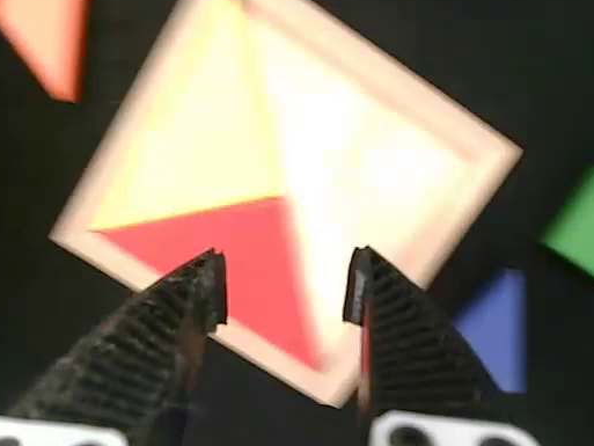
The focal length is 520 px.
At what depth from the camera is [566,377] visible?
0.746 ft

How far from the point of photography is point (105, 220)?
19.4 cm

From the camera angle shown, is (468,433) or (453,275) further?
(453,275)

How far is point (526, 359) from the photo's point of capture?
0.735 ft

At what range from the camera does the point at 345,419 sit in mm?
224

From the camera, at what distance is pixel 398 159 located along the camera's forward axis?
0.657 ft

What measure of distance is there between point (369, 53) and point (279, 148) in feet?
0.15

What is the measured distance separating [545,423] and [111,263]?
0.19m

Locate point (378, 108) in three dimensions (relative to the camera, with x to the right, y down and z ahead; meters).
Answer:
(0.030, -0.042, 0.195)

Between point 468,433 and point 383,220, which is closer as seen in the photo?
point 468,433

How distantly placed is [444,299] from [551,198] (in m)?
0.06

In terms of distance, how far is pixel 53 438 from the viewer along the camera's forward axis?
0.247 ft

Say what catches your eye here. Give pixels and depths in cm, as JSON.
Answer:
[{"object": "yellow triangle", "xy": [193, 148], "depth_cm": 19.1}, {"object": "dark blue triangle", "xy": [498, 327], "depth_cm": 21.4}, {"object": "red triangle", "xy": [244, 251], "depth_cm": 20.2}, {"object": "square wooden tray", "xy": [479, 167], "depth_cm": 20.3}]

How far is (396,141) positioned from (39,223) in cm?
13.8

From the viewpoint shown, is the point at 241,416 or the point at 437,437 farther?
the point at 241,416

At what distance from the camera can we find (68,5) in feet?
0.57

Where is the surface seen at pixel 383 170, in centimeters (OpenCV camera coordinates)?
(3.3, -2.0, 20.1)

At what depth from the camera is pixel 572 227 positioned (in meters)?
0.20
